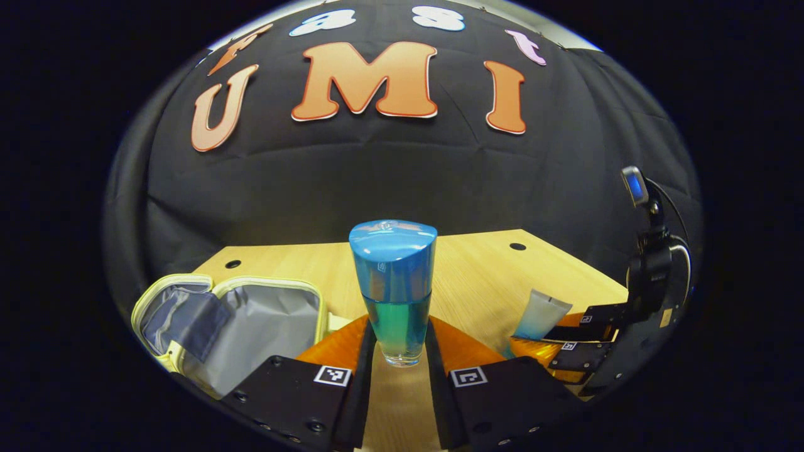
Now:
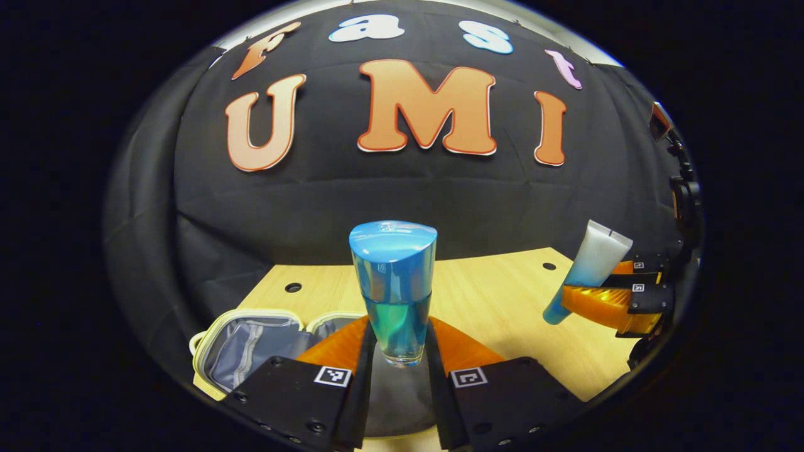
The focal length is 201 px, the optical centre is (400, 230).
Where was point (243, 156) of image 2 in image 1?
[200, 138]
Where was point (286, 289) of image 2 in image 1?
[227, 265]
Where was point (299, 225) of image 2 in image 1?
[241, 201]
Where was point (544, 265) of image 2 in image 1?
[511, 245]
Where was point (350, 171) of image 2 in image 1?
[284, 142]
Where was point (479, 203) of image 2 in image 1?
[423, 170]
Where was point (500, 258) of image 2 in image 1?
[457, 235]
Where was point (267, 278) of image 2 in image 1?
[214, 257]
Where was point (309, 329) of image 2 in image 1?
[215, 291]
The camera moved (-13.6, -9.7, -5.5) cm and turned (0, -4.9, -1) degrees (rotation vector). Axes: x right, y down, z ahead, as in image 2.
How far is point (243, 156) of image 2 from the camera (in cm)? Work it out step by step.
Same point in image 1: (200, 138)
Lens distortion: too large to triangulate
Estimated depth ≈ 43.9 cm
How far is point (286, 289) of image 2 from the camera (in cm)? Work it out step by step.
Same point in image 1: (227, 265)
Lens distortion: too large to triangulate
Estimated depth ≈ 53.8 cm
